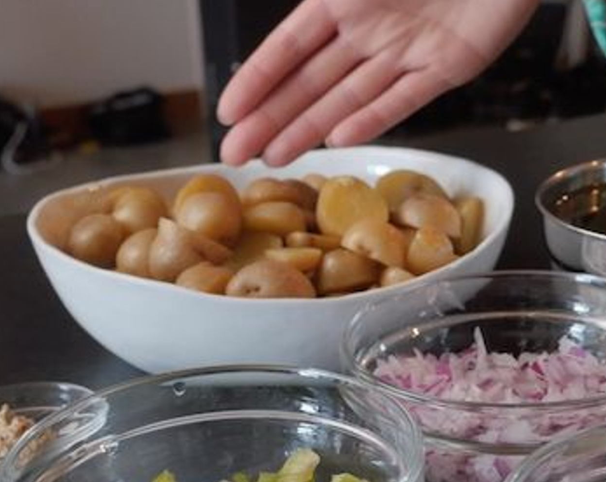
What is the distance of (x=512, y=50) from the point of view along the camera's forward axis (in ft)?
8.33

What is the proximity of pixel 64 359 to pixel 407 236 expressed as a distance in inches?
8.1

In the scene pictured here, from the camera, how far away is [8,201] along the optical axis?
8.46ft

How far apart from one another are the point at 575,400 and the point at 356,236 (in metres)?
0.20

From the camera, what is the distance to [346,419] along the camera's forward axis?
0.52 m

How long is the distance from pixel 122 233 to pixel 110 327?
90 millimetres

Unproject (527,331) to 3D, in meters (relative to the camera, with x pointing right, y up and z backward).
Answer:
(0.12, -0.05, -0.61)

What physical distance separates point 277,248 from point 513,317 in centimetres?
14

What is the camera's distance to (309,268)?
25.2 inches

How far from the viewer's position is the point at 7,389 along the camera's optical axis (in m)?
0.62

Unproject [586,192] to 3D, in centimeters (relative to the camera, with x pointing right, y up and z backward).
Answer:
(17, 3, -72)

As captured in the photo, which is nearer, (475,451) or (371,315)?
(475,451)

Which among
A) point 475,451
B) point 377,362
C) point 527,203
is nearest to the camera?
point 475,451

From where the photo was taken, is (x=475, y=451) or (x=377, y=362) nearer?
(x=475, y=451)

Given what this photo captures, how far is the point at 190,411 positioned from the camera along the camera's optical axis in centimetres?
54

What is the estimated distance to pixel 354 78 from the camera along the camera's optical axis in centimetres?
82

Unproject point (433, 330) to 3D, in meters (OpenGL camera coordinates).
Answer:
(0.07, -0.05, -0.60)

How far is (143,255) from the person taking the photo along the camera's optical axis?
654mm

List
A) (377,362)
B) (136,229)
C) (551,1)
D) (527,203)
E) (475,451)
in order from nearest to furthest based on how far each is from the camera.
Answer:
(475,451)
(377,362)
(136,229)
(527,203)
(551,1)

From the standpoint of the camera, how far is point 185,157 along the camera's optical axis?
2.80 meters

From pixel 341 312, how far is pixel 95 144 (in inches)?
95.3

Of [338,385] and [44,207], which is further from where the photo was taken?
[44,207]

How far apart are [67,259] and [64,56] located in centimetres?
234
